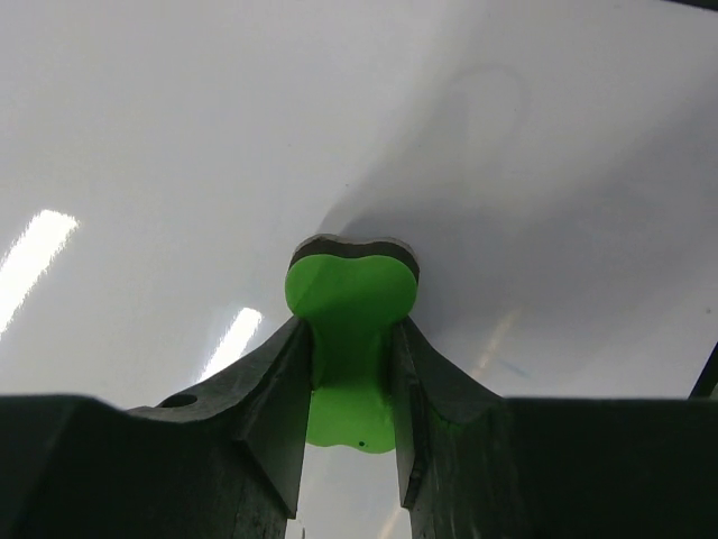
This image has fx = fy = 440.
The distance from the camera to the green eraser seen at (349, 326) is 13 cm.
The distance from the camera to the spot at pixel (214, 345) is 16 cm.
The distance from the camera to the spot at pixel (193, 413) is 7 cm.
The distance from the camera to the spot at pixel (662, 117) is 14 cm.
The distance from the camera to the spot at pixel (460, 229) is 16 cm.
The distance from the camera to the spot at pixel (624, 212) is 15 cm.
